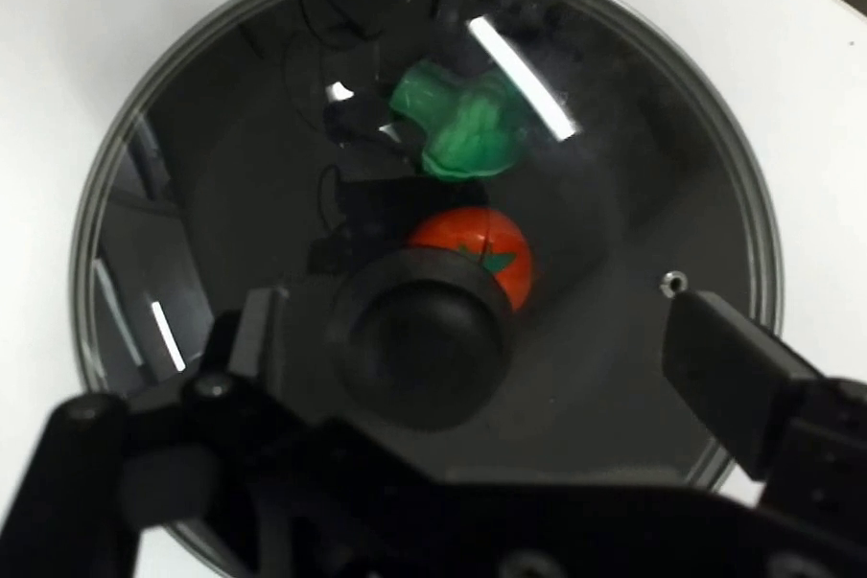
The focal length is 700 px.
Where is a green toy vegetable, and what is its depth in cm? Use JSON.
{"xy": [467, 122], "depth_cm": 31.9}
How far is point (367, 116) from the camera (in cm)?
33.6
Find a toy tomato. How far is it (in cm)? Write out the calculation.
Pixel: (491, 244)
Edge pixels: (434, 216), (533, 277)
Size in pixels = √((533 − 434)² + (277 − 216)²) = 116 px
Physical size ≈ 5.7 cm
Distance from the camera = focal length × physical size / size in pixels = 700 × 5.7 / 116 = 34.4 cm
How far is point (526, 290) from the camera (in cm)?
34.1
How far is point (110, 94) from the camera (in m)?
0.355
